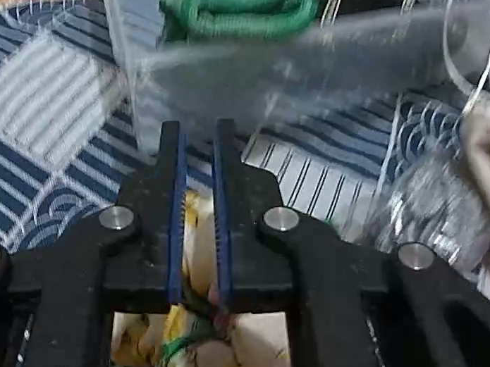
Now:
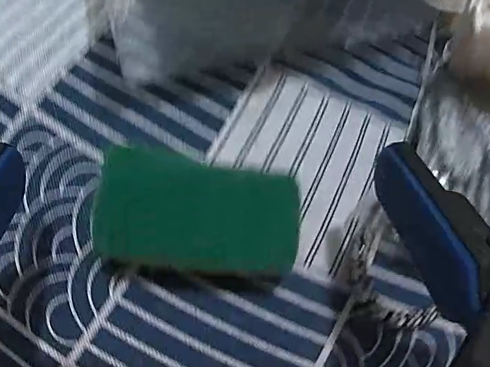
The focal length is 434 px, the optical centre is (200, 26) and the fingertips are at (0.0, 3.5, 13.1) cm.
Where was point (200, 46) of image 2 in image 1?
[204, 121]
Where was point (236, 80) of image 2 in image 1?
[234, 149]
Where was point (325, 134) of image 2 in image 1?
[307, 192]
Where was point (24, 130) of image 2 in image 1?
[54, 193]
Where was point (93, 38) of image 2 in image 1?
[107, 112]
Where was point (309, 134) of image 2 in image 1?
[294, 192]
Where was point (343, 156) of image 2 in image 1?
[322, 210]
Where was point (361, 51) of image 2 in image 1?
[337, 120]
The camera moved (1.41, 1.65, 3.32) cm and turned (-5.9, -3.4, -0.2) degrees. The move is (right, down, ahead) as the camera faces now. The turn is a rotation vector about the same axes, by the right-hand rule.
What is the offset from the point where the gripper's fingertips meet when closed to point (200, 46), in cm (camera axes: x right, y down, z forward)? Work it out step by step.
Same point in image 1: (204, 121)
Lens distortion: small
Without the rotation = (204, 121) rotated by (5.9, 3.4, 0.2) degrees = (229, 75)
Shift in x = 229 - 200 = 29 px
Pixels from centre = 229 - 200 = 29 px
Depth = (focal length × move right - pixels from centre × move ahead) / shift = (434 × 1.41 - 29 × 3.32) / 29 = (611.94 - 96.28) / 29 = 515.66 / 29 = 17.8 cm
Right of the camera = (x - centre x) × depth / focal length = (200 - 200) × 17.8 / 434 = 0.0 cm
Down from the camera = (y - centre y) × depth / focal length = (46 - 26) × 17.8 / 434 = 0.8 cm
From the fingertips = (right, down, depth) - fingertips = (0.0, 0.8, 17.8) - (0.0, 3.5, 13.1) = (0.0, -2.7, 4.7) cm
Would the fingertips close on that exact spot? no
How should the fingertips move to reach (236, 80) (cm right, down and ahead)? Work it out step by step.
Same point in image 1: (234, 149)
Lens distortion: small
Without the rotation = (234, 149) rotated by (5.9, 3.4, 0.2) degrees = (259, 103)
Shift in x = 259 - 236 = 23 px
Pixels from centre = 259 - 200 = 59 px
Depth = (focal length × move right - pixels from centre × move ahead) / shift = (434 × 1.41 - 59 × 3.32) / 23 = (611.94 - 195.88) / 23 = 416.06 / 23 = 18.1 cm
Right of the camera = (x - centre x) × depth / focal length = (236 - 200) × 18.1 / 434 = 1.5 cm
Down from the camera = (y - centre y) × depth / focal length = (80 - 26) × 18.1 / 434 = 2.3 cm
From the fingertips = (right, down, depth) - fingertips = (1.5, 2.3, 18.1) - (0.0, 3.5, 13.1) = (1.5, -1.2, 5.0) cm
Would the fingertips close on that exact spot? no
